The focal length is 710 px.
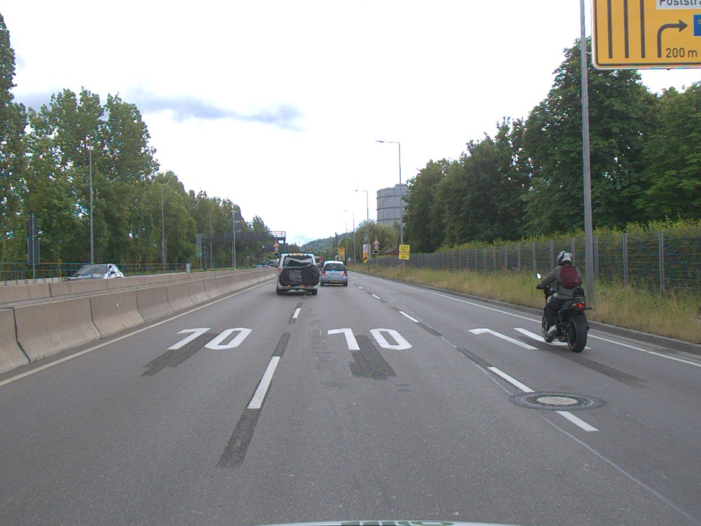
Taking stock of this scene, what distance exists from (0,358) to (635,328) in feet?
38.9

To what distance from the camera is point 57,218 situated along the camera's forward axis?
212 ft

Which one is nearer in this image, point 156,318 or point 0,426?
point 0,426

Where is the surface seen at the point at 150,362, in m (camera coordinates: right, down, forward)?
(-3.04, 1.45, 10.81)

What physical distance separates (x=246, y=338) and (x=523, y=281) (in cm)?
1569

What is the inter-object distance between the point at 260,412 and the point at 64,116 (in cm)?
7765

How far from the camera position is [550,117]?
4064cm

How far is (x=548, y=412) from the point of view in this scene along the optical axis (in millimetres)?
7327

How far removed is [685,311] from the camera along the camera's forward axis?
51.4ft

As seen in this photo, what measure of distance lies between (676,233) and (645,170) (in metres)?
19.6

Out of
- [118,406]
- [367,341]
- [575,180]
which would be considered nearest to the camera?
[118,406]

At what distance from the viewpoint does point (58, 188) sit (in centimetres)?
6066

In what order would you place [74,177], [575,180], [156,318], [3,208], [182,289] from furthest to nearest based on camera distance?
[74,177] > [3,208] > [575,180] > [182,289] > [156,318]

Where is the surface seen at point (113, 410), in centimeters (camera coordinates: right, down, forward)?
(-247, 146, 740)

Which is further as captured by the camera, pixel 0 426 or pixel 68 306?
pixel 68 306

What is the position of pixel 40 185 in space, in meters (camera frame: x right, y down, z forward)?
(-28.39, -6.76, 65.32)

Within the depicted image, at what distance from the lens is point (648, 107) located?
41401mm

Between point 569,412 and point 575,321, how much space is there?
16.3 ft

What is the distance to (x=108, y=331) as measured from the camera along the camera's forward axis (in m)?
14.3

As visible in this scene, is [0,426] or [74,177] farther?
[74,177]

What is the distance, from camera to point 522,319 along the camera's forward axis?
62.4 ft

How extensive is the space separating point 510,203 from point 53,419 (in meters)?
60.6

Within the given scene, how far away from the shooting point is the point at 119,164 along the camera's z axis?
79871 millimetres
